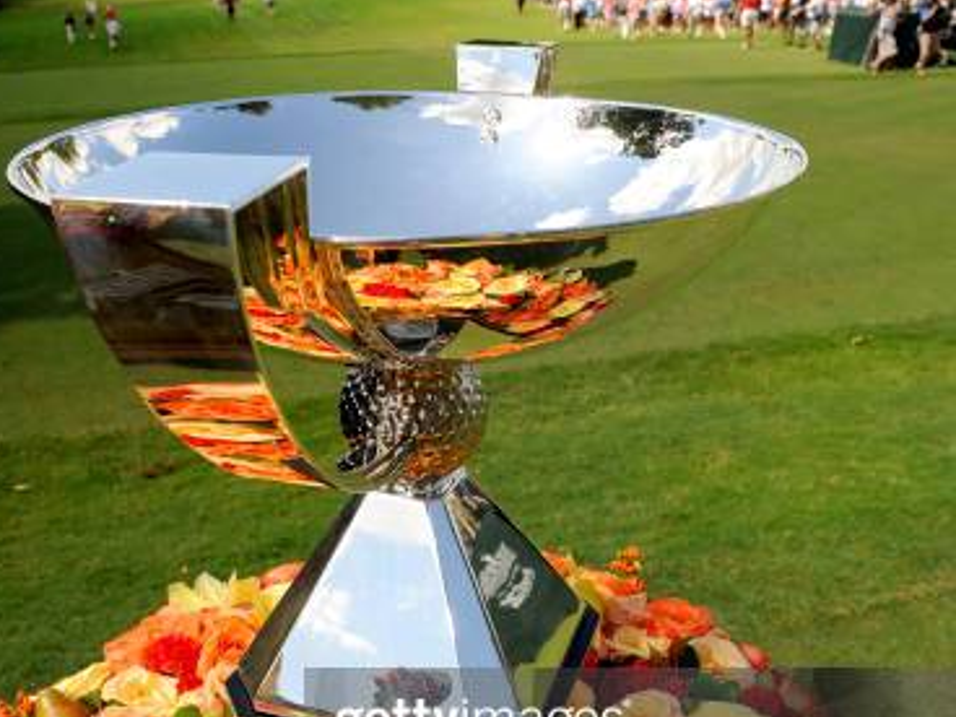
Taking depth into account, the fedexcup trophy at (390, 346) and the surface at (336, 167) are 26.6 cm apart.
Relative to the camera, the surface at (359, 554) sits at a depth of 90.5 cm.
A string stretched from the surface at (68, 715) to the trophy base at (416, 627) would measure 29.9 cm.
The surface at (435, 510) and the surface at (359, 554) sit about 4.5 cm from each other.
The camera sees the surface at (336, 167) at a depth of 106.9 cm.
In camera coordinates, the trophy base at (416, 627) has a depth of 88.0 cm.
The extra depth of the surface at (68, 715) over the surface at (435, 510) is 17.9 cm.
